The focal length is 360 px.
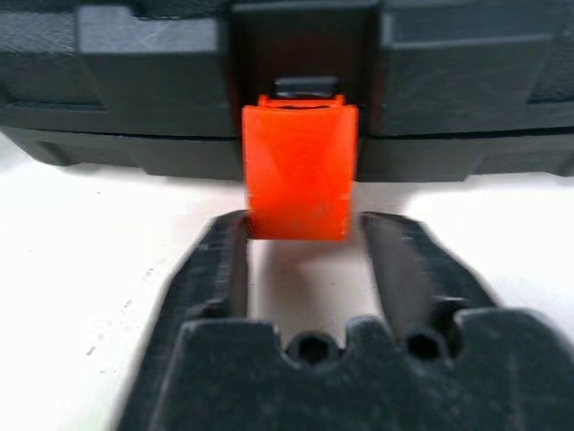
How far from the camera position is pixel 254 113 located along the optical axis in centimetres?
8.7

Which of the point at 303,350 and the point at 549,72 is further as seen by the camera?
the point at 549,72

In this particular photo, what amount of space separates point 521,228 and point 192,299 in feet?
0.351

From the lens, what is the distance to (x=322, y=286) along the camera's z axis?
11.0cm

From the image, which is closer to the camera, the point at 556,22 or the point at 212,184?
the point at 556,22

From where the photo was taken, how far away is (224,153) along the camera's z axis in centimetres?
10.7

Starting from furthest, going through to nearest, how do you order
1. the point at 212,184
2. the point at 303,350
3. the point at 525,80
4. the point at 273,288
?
the point at 212,184
the point at 273,288
the point at 525,80
the point at 303,350

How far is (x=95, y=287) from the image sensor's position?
117mm

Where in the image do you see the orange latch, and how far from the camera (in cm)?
(300, 166), 9.0 cm

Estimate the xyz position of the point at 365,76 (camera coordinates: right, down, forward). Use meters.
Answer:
(0.019, -0.034, 0.086)

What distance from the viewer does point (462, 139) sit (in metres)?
0.098

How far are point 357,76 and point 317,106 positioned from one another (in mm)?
13

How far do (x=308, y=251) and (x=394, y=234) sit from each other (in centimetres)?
3.7

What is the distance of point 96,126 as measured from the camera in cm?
10.4

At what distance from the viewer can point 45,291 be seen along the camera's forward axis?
0.387 ft

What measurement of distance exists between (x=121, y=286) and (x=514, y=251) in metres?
0.128

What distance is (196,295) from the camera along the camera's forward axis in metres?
0.065

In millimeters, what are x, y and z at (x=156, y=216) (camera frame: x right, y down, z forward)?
(-48, 0, 131)
